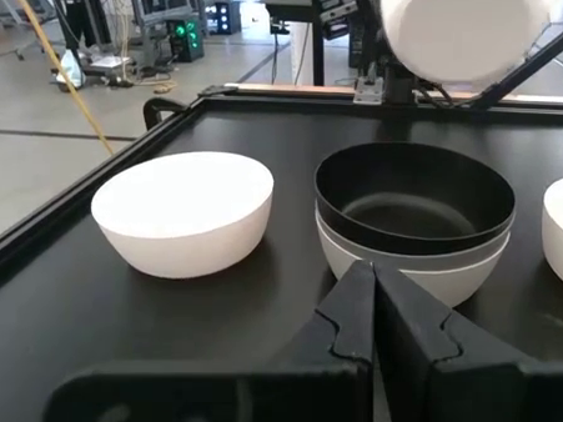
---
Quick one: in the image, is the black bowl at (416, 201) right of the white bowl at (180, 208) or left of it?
right

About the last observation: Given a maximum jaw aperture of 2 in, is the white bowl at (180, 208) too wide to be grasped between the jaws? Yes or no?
yes

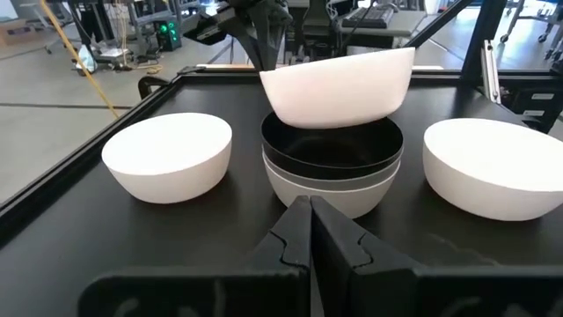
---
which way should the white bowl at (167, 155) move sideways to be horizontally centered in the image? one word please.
right

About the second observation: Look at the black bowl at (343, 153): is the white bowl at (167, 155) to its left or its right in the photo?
left

